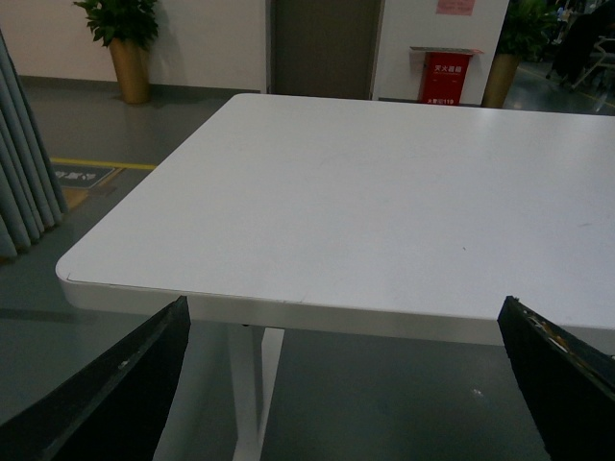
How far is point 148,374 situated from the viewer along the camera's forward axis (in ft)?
0.260

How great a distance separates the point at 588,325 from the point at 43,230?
1.909 m

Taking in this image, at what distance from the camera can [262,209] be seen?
375 mm

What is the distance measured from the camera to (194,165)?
18.29 inches

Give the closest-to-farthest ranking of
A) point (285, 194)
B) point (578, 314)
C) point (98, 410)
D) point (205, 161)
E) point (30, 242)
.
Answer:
point (98, 410), point (578, 314), point (285, 194), point (205, 161), point (30, 242)

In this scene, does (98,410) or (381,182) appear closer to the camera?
(98,410)

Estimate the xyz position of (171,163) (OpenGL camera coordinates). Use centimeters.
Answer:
(-16.6, 8.8, -46.8)

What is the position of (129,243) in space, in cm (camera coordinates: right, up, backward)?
(-14.7, -0.6, -31.4)

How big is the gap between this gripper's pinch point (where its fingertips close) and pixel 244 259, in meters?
0.208

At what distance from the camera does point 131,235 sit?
12.79 inches

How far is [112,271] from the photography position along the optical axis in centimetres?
28.0

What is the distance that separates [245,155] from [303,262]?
0.249 meters

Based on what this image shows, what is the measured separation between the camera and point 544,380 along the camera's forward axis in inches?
3.29

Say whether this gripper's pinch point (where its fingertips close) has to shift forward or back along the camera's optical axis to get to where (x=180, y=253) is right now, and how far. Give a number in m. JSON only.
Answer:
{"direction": "forward", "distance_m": 0.204}

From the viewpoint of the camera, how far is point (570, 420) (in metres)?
0.077

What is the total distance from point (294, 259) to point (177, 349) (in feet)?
0.695

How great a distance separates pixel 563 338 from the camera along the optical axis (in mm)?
82

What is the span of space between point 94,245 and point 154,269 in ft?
0.212

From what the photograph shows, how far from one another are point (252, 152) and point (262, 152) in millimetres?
14

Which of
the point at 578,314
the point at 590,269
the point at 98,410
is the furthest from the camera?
the point at 590,269

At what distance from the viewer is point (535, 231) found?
1.185 ft

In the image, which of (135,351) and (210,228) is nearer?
(135,351)

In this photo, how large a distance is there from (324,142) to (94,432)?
20.68 inches

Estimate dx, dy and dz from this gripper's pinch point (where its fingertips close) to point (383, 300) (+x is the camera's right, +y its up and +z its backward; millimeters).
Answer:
(44, -23, -165)

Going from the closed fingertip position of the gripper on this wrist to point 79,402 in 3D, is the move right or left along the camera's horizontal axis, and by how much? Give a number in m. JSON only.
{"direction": "left", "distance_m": 0.048}

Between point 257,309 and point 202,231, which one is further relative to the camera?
point 202,231

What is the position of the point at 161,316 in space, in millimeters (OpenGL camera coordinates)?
(-34, -19, -90)
